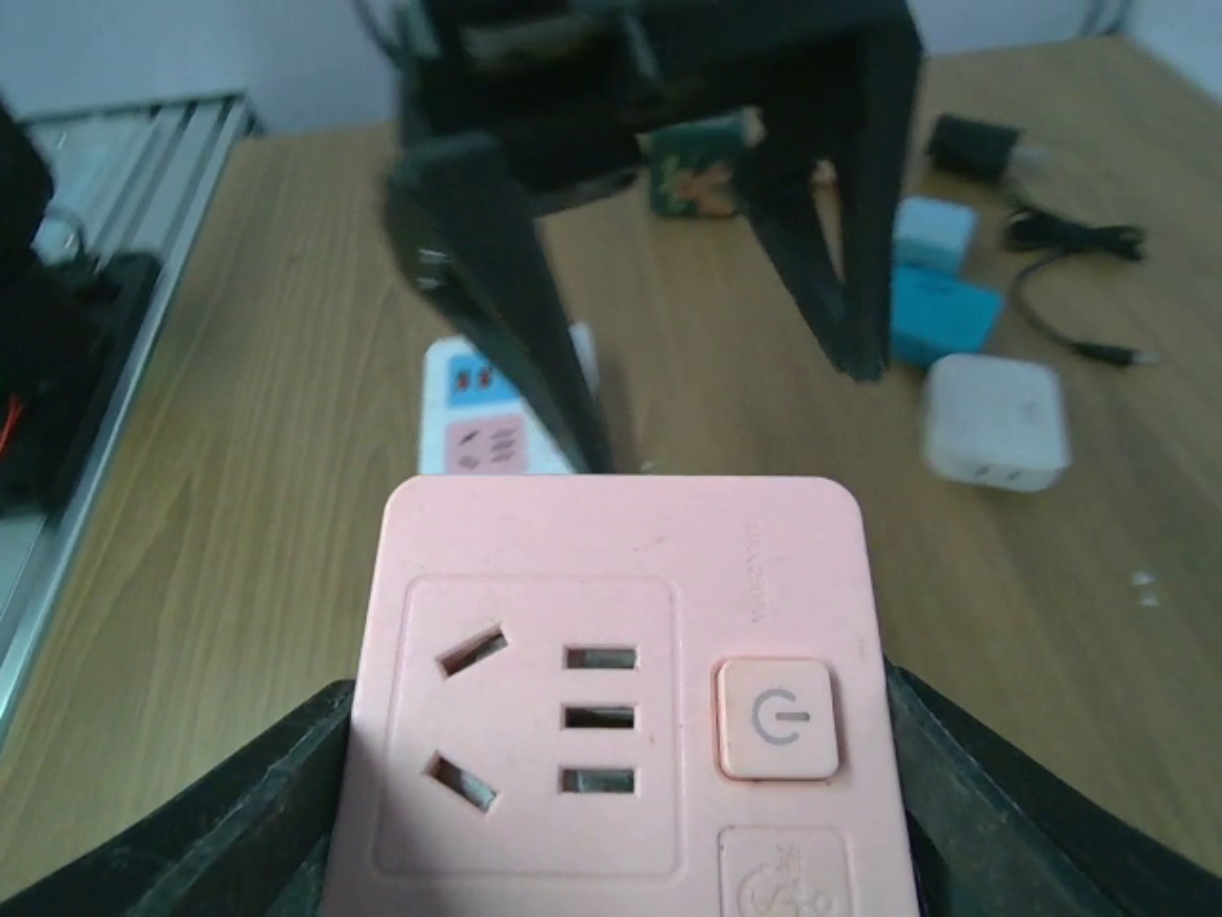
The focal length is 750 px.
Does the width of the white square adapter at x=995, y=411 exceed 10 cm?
no

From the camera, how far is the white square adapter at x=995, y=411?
12.9 in

